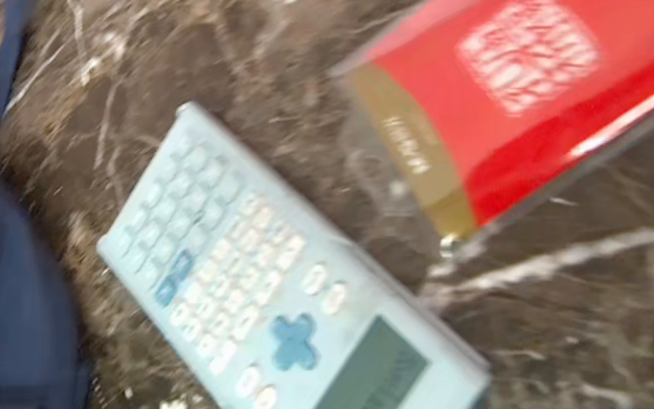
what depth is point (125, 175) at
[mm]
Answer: It's 283 millimeters away.
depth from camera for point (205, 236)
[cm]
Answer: Point (205, 236) sits about 24.4 centimeters away.
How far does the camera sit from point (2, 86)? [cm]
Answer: The depth is 32.3 centimeters.
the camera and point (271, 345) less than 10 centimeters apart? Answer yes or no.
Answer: No.
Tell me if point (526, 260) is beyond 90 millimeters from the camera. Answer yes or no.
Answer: Yes.
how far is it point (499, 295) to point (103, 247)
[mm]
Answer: 174 millimeters
